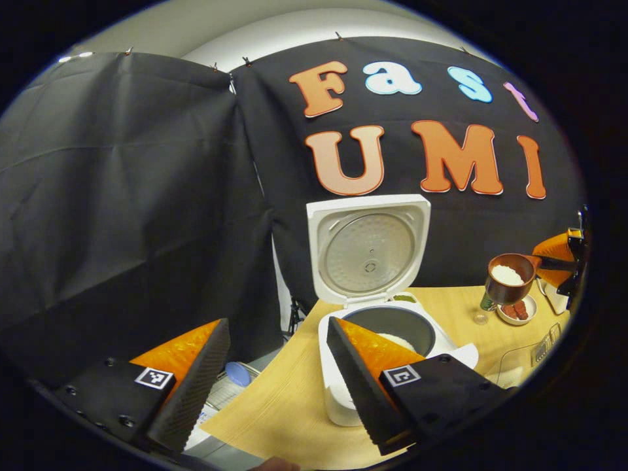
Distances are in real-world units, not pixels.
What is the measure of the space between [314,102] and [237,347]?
4.809 feet

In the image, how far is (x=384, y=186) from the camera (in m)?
0.791

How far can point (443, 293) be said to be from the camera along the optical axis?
655 millimetres

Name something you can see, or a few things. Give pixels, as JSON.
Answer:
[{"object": "pale wood-grain table", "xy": [282, 405]}]

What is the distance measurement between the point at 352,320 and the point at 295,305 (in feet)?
2.897

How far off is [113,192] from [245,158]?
2.257ft

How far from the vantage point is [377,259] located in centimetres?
40.6

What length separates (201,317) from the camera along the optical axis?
0.639m

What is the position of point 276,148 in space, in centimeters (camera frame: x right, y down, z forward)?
(-17.3, -49.9, 96.0)

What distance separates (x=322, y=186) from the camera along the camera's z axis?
942 millimetres

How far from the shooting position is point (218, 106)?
775 millimetres

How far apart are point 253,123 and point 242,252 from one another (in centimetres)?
77.3

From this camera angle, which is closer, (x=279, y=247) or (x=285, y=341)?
(x=279, y=247)

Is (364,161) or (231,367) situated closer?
(364,161)

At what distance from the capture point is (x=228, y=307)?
0.792 m

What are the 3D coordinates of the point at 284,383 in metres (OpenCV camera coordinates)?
(-0.048, 0.390, 0.370)

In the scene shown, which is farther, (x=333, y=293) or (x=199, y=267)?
(x=199, y=267)

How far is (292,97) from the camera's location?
0.830m
